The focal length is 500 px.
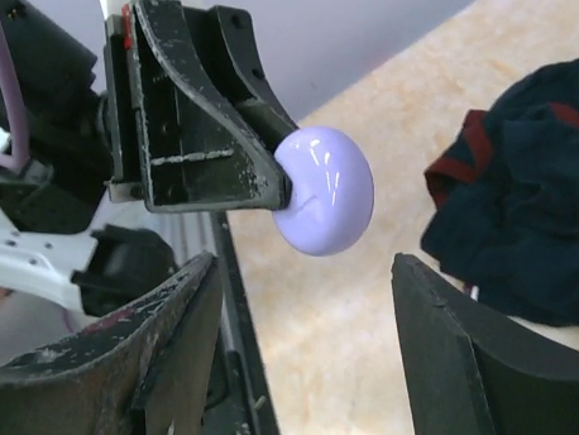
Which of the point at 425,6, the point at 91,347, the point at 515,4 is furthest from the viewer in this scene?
the point at 425,6

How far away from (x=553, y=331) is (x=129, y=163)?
1.020 feet

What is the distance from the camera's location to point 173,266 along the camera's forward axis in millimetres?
508

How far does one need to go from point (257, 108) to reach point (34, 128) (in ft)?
0.469

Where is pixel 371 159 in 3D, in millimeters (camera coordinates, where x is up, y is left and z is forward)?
(67, -95, 571)

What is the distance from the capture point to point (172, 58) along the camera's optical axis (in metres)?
0.216

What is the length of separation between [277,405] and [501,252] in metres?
0.235

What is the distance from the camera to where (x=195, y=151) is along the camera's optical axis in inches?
8.84

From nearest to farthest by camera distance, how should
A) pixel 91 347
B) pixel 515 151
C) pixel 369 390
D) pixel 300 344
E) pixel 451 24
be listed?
1. pixel 91 347
2. pixel 515 151
3. pixel 369 390
4. pixel 300 344
5. pixel 451 24

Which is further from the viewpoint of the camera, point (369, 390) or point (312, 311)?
point (312, 311)

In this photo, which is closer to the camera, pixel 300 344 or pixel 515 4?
pixel 300 344

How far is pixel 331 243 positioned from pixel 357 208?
0.053 feet

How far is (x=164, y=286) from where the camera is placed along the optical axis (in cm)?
11.7

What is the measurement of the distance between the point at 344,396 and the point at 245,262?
0.218 m

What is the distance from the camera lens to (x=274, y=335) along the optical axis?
49.6cm

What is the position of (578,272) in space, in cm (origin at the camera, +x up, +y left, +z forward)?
(-3.8, -19.9, 32.9)

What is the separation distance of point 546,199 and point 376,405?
20.6 centimetres

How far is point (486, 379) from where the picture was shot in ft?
0.236

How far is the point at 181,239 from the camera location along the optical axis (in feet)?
2.195

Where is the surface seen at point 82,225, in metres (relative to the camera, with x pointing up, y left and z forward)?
(-0.006, 0.147, 0.363)

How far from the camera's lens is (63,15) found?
61.2 cm

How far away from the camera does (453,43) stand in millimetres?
617

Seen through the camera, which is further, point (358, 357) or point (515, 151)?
point (358, 357)
